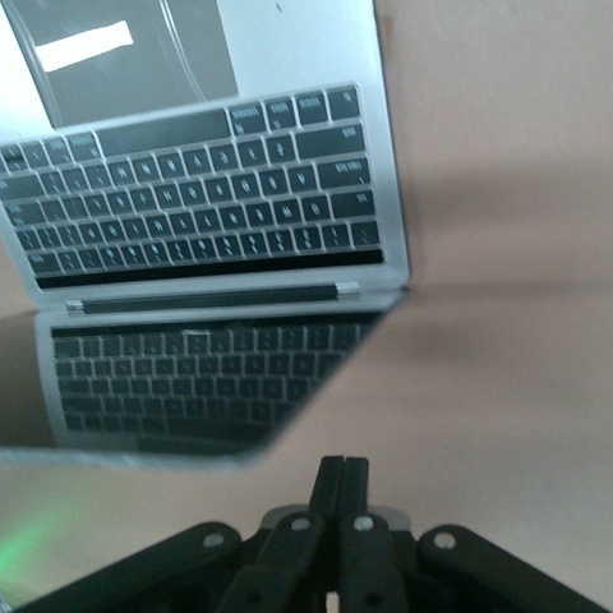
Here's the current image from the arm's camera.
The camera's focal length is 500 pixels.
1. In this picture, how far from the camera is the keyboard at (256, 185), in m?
0.303
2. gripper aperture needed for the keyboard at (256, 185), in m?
0.101
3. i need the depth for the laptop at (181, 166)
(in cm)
30.8
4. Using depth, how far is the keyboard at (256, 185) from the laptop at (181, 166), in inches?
2.0
